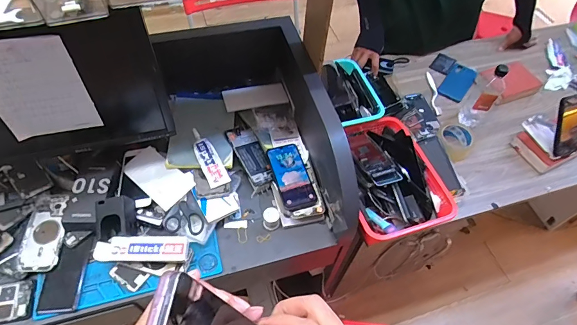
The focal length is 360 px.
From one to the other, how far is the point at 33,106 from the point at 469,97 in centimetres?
104.8

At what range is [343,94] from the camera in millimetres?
903

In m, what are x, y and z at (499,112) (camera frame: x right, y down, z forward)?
(0.609, -0.146, 1.045)

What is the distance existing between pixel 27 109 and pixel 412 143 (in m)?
0.78

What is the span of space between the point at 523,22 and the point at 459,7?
1.122 feet

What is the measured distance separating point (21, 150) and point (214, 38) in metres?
0.52

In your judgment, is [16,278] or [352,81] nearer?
[16,278]

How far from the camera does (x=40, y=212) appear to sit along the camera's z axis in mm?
750

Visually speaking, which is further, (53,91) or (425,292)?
(425,292)

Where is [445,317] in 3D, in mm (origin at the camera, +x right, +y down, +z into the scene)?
(625, 618, 1440)

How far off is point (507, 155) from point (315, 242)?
0.61m

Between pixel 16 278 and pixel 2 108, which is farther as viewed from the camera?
pixel 16 278

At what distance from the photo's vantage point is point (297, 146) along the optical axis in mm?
849

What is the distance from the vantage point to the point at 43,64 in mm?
586

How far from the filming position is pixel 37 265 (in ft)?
2.30

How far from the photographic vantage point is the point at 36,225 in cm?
73.8

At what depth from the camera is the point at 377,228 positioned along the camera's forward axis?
0.79 m

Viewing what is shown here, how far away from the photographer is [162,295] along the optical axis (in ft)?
0.77

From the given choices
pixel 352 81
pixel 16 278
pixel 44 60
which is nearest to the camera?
pixel 44 60

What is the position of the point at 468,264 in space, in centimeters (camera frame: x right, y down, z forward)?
(75.9, 43.3, 152.9)

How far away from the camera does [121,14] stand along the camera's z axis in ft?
2.65

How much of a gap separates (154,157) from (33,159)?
0.28 m

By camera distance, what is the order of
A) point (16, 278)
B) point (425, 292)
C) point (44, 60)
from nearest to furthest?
1. point (44, 60)
2. point (16, 278)
3. point (425, 292)
